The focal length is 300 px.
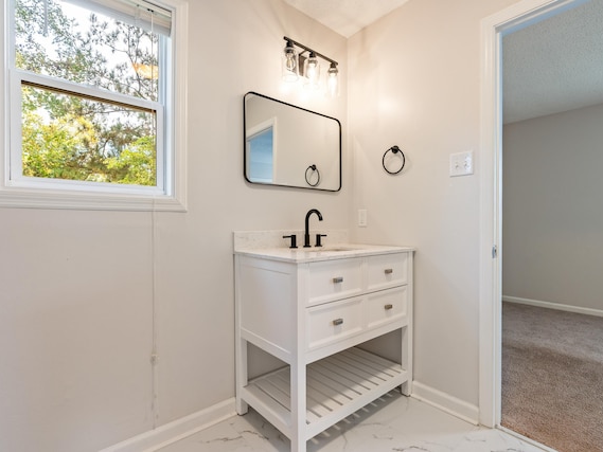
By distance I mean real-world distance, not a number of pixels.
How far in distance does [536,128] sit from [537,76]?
1.25m

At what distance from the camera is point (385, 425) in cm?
153

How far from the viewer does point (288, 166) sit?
1.91 metres

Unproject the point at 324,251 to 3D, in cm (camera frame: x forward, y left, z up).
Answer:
(165, -13, -14)

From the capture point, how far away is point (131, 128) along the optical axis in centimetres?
148

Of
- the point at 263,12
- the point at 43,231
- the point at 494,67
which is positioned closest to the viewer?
the point at 43,231

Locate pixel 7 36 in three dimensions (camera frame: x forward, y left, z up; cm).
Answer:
(118, 111, 72)

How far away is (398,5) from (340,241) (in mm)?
1573

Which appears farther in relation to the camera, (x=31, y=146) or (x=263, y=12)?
(x=263, y=12)

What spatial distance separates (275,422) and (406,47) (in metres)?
2.22

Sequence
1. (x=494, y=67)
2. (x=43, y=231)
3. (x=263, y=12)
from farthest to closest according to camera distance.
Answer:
1. (x=263, y=12)
2. (x=494, y=67)
3. (x=43, y=231)

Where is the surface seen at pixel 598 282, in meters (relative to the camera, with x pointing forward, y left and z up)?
(3.27, -3.35, -0.63)

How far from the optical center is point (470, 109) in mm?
1568

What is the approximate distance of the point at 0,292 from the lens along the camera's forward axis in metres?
1.14

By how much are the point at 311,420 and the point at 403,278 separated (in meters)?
0.88

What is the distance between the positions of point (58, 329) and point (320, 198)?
151cm

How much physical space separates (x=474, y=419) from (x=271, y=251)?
4.49 feet

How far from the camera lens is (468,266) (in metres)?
1.58

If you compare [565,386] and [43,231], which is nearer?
[43,231]

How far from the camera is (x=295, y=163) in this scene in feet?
6.38

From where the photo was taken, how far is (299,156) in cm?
197

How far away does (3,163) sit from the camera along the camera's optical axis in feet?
3.81

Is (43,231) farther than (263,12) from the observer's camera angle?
No
